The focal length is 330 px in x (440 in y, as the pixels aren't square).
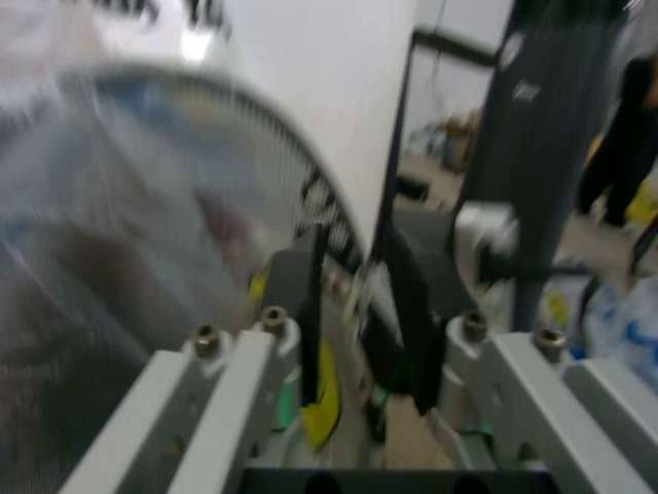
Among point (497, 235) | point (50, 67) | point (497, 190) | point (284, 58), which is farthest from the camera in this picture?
point (497, 190)

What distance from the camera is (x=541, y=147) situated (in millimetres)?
648

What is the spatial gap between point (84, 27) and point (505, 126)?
70.7cm

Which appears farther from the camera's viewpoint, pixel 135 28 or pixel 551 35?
pixel 551 35

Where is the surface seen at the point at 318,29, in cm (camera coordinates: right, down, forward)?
(-1.4, -26.4, 53.5)

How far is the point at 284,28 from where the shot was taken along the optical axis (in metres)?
0.499

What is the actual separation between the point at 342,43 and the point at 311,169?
1.335ft

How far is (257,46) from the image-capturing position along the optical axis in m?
0.481

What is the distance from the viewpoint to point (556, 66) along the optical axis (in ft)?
2.035

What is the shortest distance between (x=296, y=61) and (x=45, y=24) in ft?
1.018

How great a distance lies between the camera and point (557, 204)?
663 millimetres

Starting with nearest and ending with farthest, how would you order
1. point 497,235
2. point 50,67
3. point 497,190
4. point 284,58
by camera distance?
1. point 497,235
2. point 50,67
3. point 284,58
4. point 497,190

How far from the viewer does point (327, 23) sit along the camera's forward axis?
21.39 inches

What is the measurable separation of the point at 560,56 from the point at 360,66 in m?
0.374

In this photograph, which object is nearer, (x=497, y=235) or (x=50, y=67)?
(x=497, y=235)

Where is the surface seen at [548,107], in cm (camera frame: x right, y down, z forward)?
(42.5, -20.1, 63.3)

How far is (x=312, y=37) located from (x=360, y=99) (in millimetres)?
143

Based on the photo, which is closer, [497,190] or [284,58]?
[284,58]

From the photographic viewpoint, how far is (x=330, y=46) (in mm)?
561

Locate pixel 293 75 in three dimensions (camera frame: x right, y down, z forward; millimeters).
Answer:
(-53, -206, 532)

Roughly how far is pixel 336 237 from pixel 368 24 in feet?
1.526

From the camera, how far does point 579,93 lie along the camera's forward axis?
604 millimetres

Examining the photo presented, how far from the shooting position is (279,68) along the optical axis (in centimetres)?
51.2
